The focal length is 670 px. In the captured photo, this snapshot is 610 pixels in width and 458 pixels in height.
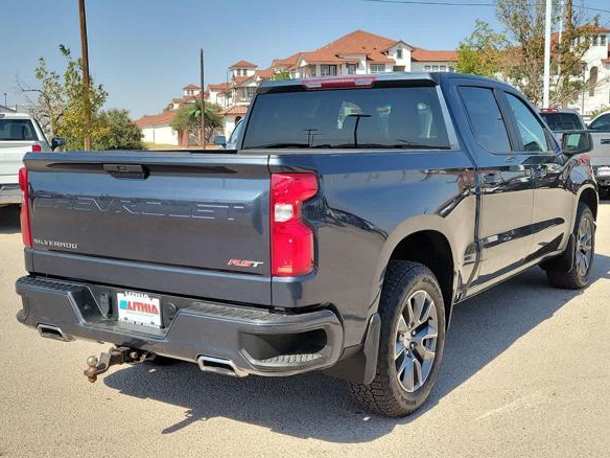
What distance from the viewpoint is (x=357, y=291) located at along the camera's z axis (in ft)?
10.6

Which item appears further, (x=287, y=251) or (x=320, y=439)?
(x=320, y=439)

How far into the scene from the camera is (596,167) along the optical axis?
14.5 meters

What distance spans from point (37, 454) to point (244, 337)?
1.35m

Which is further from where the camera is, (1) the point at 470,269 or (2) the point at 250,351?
(1) the point at 470,269

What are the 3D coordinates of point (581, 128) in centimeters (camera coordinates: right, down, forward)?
(577, -210, 1404)

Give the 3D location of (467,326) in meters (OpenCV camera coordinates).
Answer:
(1.34, 0.81, 5.58)

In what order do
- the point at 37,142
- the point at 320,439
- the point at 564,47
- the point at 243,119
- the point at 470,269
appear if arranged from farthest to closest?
the point at 564,47 > the point at 37,142 > the point at 243,119 > the point at 470,269 > the point at 320,439

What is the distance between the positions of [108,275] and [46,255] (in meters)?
0.49

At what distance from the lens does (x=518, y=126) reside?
17.5 feet

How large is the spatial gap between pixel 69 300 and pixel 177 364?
1.40m

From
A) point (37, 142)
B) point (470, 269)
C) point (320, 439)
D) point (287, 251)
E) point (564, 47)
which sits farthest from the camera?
point (564, 47)

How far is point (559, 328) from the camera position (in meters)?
5.54

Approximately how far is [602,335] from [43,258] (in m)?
4.21

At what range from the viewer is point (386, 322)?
3.52m

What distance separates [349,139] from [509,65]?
2965cm

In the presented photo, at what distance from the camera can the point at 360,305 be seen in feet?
10.7

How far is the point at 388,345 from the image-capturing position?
139 inches

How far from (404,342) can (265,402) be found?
943 mm

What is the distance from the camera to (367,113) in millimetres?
4569

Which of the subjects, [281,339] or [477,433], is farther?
[477,433]

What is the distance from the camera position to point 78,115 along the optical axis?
72.4 feet

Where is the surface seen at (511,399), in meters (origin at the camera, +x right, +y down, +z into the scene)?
(1.24, 1.03, 4.07)
